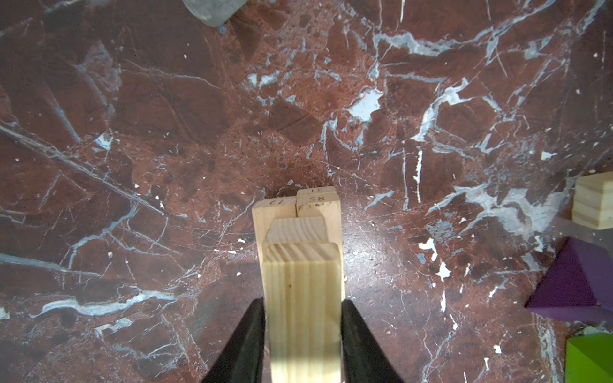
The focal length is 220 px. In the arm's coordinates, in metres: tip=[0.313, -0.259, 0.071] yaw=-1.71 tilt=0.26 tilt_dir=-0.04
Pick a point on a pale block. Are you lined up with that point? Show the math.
Pale block: pixel (302, 275)
Spot straight below the gripper: (303, 315)
Offset right in the image ≈ 0.000 m
Offset up in the image ≈ 0.024 m
Image right, in the arm's axes = (cos(yaw), sin(yaw)) = (cos(-1.71), sin(-1.71)) = (-0.139, -0.990)
Image up, in the arm's axes = (-sin(yaw), cos(yaw)) = (0.990, -0.139)
Move = offset right × image right + offset up × image up = 0.000 × (-0.139, -0.990) + 0.024 × (0.990, -0.139) = (0.024, -0.003) m
New position = tip + move = (0.313, -0.259) + (0.024, -0.003) = (0.337, -0.262) m
Distance to move = √(0.024² + (-0.003)²) = 0.024 m
Lined up (within 0.02 m)? 0.024 ≥ 0.02, so no
